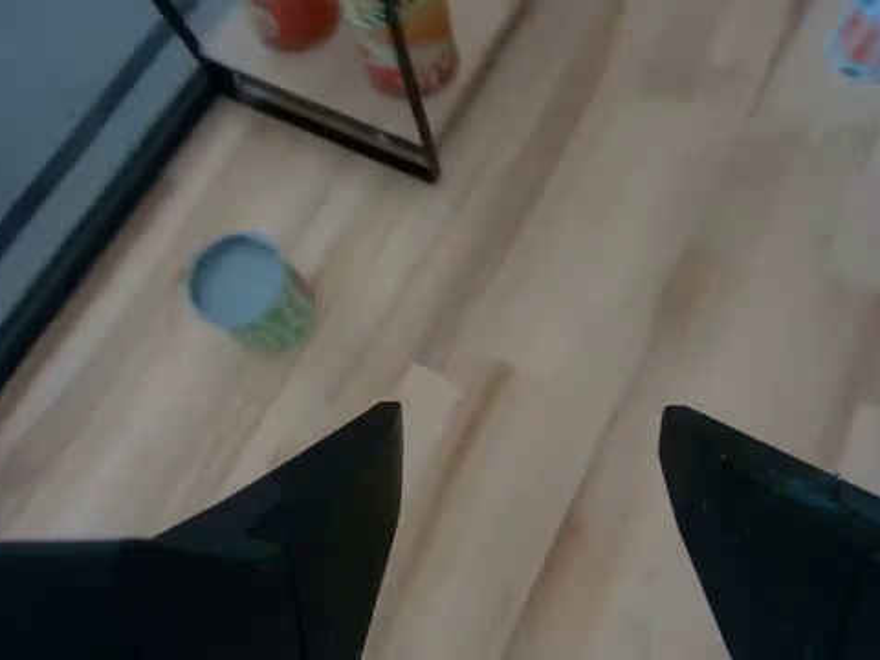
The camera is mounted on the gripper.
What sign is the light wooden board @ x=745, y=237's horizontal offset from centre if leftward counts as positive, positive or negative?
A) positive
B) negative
B)
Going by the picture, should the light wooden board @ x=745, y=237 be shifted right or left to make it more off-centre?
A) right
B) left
A)
